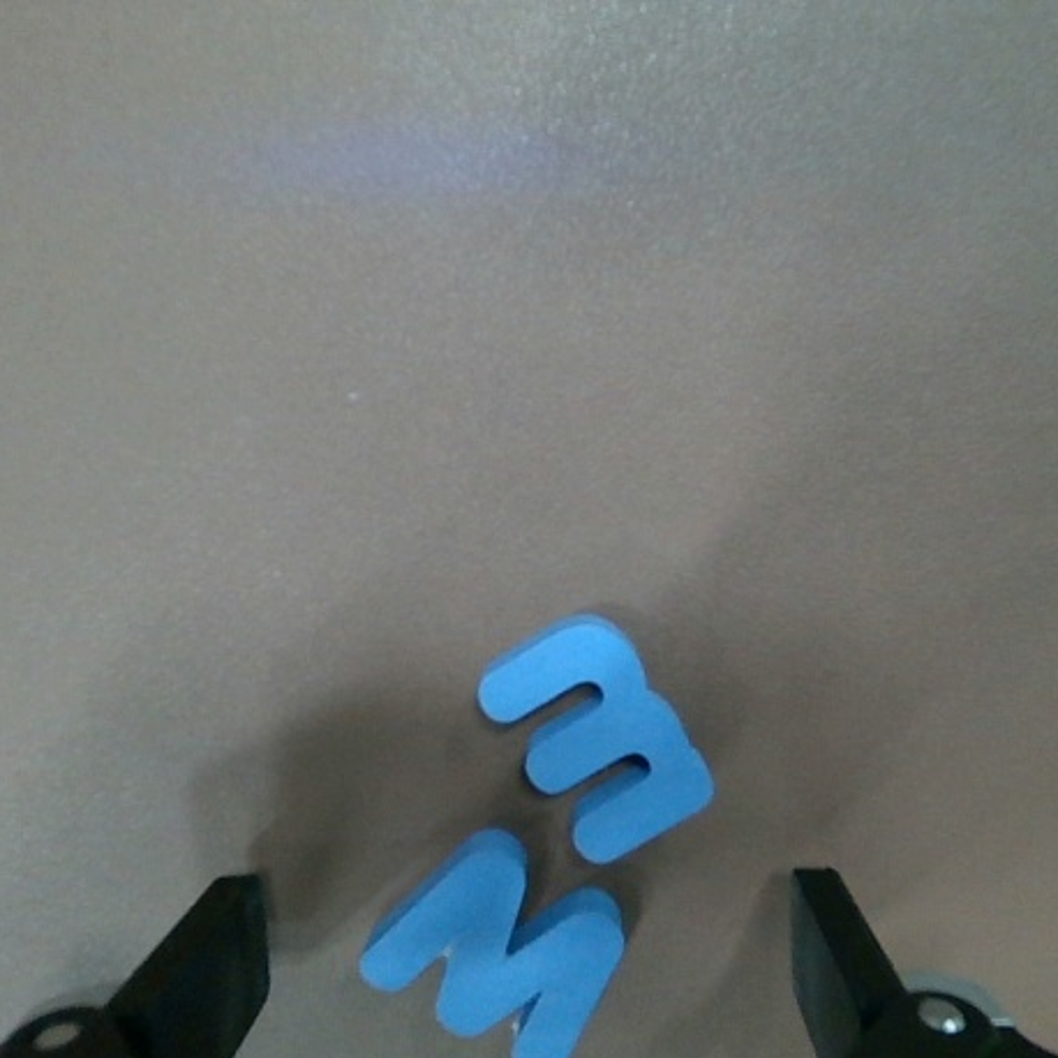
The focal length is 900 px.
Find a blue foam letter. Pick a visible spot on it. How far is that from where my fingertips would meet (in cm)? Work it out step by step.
Where the fingertips would meet: pixel (530, 883), depth ≈ 16.4 cm
Blue foam letter: pixel (546, 971), depth ≈ 14.5 cm
Forward = object depth - fingertip depth = 14.5 - 16.4 = -1.9 cm
Right of the fingertips ≈ 0.4 cm
Down from the fingertips ≈ 0.7 cm
Total distance = sqrt(forward^2 + right^2 + down^2) = sqrt((-1.9)^2 + 0.4^2 + 0.7^2) = 2.1 cm
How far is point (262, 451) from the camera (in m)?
0.14
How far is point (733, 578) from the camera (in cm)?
14.2
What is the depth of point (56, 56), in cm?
12.5
